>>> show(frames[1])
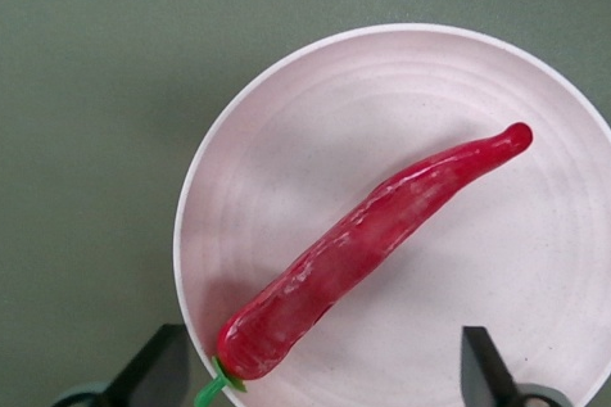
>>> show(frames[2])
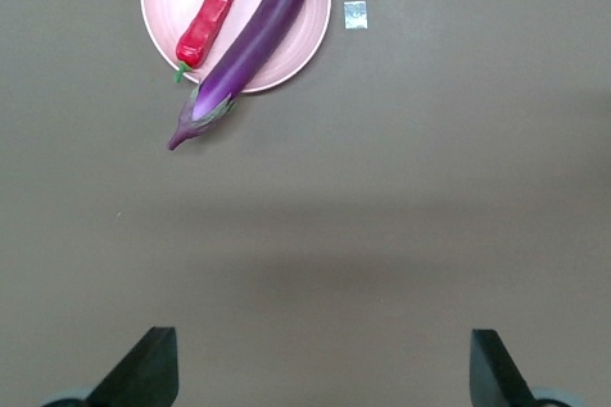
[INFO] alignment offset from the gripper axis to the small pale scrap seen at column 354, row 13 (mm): right by 7, up by 181
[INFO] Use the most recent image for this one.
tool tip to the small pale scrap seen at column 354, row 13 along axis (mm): 405
